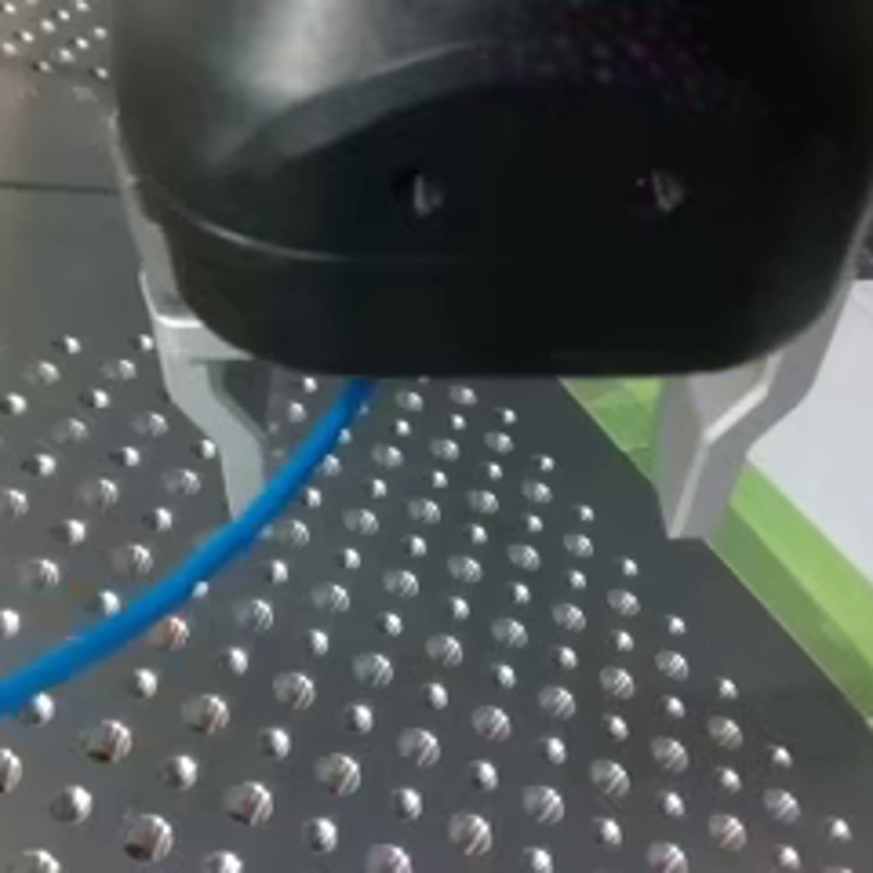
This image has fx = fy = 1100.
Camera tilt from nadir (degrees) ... 54
